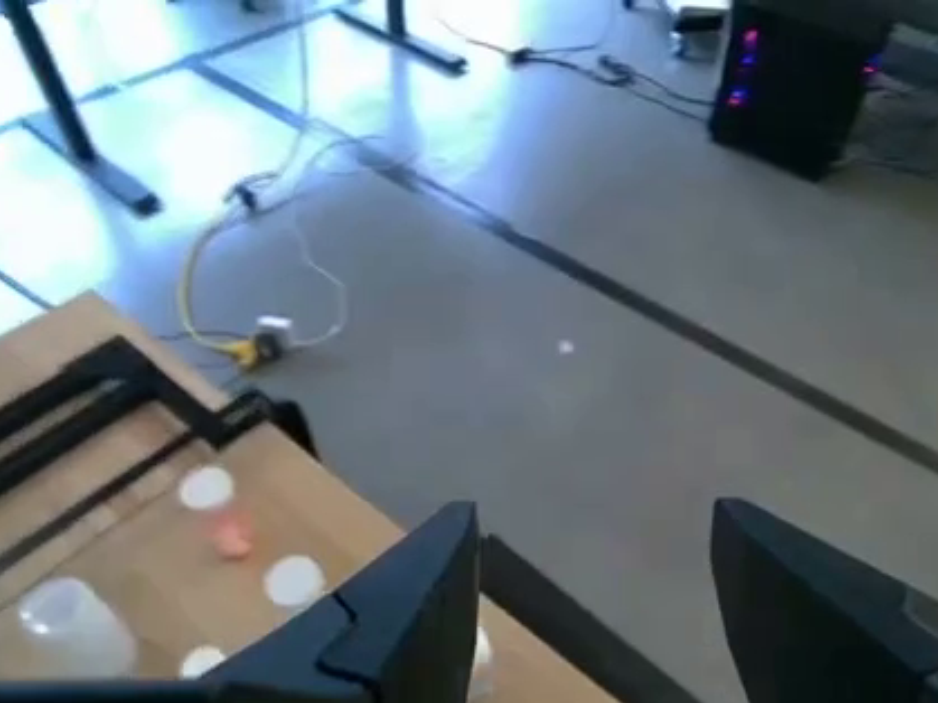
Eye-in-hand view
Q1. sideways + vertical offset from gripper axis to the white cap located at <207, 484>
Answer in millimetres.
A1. 188 millimetres left, 119 millimetres down.

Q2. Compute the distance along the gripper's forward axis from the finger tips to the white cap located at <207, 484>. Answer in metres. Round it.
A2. 0.25 metres.

